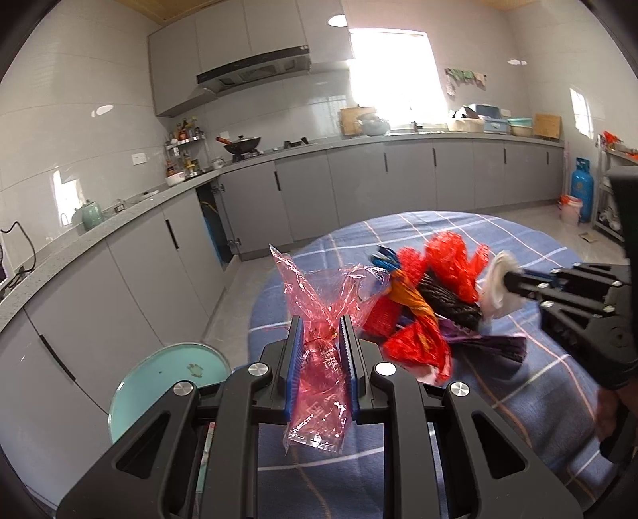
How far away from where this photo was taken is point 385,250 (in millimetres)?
257

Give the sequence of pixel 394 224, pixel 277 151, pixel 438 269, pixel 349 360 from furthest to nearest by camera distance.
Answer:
pixel 277 151, pixel 394 224, pixel 438 269, pixel 349 360

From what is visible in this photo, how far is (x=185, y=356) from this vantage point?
1.062 ft

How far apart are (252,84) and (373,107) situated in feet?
3.720

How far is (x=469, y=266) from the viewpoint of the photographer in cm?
25.6

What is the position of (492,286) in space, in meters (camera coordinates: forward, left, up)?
(0.177, -0.152, -0.021)

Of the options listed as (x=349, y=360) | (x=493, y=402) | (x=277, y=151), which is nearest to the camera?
(x=349, y=360)

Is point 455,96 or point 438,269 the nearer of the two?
point 438,269

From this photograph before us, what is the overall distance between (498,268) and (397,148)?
1.753m

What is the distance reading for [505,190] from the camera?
182.0 cm

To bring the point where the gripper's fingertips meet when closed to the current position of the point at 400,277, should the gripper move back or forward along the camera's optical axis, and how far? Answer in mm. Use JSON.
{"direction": "forward", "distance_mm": 110}

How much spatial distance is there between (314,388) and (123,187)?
5.948 ft

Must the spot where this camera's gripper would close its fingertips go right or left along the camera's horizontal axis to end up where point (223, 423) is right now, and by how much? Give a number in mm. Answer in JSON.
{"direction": "left", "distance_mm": 25}

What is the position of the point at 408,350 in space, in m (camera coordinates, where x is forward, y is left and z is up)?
(0.208, -0.083, -0.081)

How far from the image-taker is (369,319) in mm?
258

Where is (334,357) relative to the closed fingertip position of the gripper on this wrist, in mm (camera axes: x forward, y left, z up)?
(-16, -8, -12)

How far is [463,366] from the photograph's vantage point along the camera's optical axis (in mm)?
198

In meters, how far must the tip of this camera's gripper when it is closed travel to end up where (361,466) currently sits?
0.120

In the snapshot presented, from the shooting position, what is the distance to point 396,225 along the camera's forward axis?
1.703 ft

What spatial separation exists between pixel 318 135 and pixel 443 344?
2.237 m

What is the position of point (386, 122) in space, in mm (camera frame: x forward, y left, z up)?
(1609, -508, 1064)

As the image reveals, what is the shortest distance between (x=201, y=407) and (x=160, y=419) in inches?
0.58

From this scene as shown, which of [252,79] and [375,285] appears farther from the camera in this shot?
[252,79]

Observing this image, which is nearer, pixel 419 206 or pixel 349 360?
pixel 349 360

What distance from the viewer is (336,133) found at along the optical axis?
2061 mm

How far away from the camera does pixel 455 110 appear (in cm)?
194.8

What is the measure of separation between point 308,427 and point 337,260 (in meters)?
0.349
